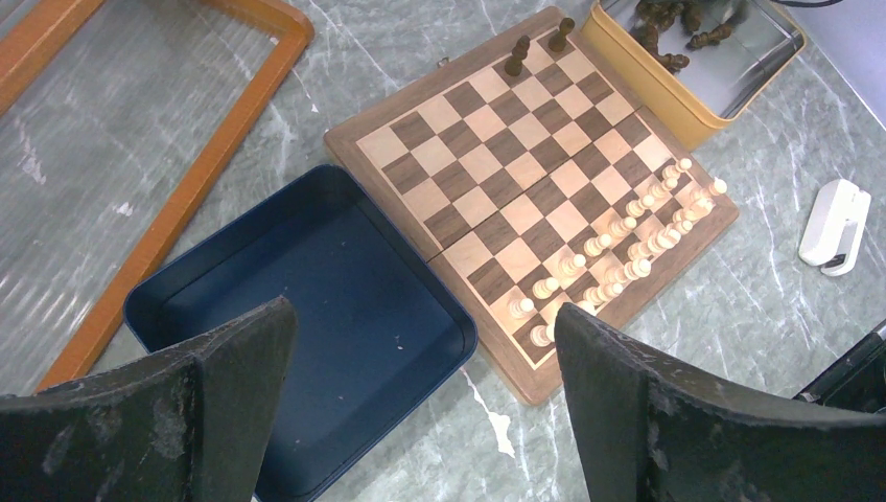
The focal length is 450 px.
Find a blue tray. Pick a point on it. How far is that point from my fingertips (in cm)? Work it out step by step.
Where the fingertips would meet: pixel (423, 307), depth ≈ 14.9 cm
Blue tray: pixel (345, 260), depth ≈ 38.4 cm
Ahead = object depth - fingertip depth = 38.4 - 14.9 = 23.5 cm
Right of the fingertips ≈ -7.6 cm
Down from the fingertips ≈ -1.1 cm
Total distance = sqrt(ahead^2 + right^2 + down^2) = sqrt(23.5^2 + (-7.6)^2 + (-1.1)^2) = 24.7 cm
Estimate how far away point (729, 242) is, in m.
0.459
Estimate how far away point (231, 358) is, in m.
0.104
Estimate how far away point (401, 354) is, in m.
0.369
